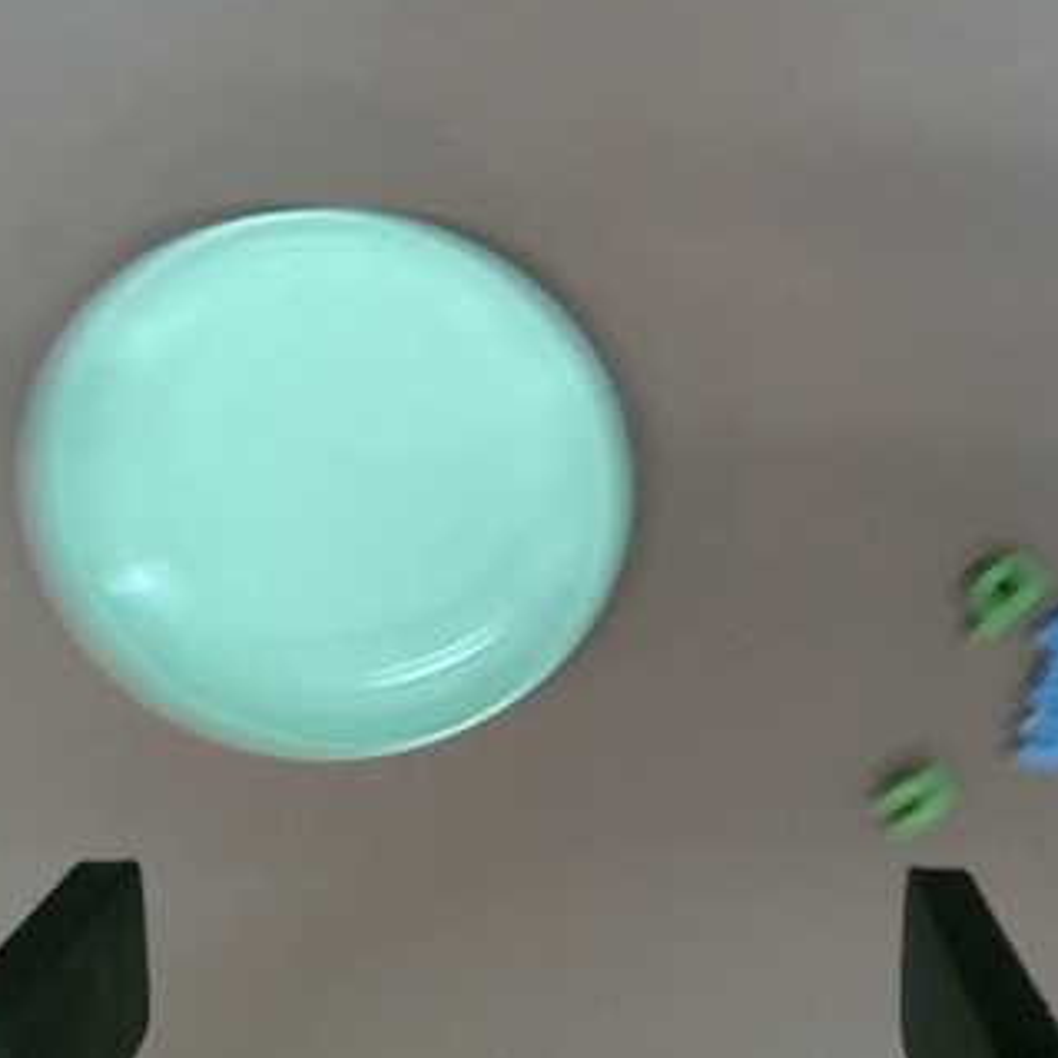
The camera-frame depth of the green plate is 46 cm.
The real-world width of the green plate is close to 21 cm.
